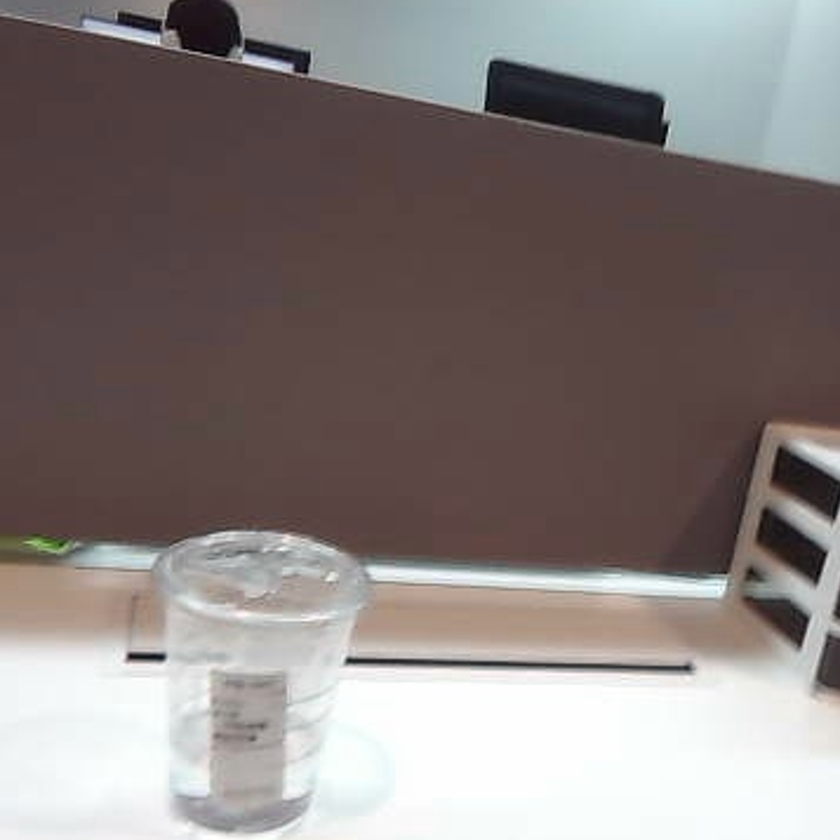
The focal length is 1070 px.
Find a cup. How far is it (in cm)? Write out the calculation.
Pixel: (260, 605)
Opposite edges: (261, 532), (261, 834)
Size in pixels = 834 - 532 = 302 px
Physical size ≈ 13.5 cm
Depth = focal length × physical size / size in pixels = 1070 × 13.5 / 302 = 47.8 cm
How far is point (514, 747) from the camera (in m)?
0.598
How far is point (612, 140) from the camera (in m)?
0.714
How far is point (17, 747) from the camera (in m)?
0.517
